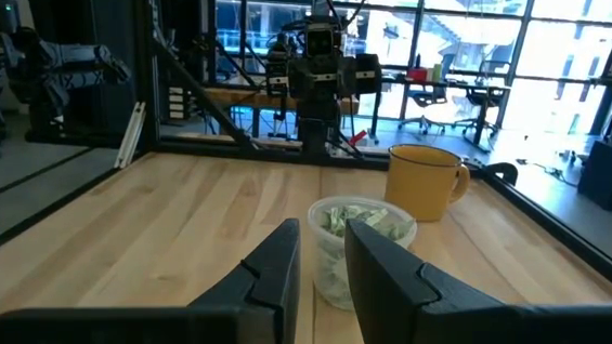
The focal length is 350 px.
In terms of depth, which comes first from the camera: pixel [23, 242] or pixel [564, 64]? The nearer one is pixel [23, 242].
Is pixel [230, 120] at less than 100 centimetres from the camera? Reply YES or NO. YES
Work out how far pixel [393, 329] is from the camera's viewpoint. The camera is 7.0 centimetres from pixel [393, 329].
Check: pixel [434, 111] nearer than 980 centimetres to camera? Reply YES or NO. YES
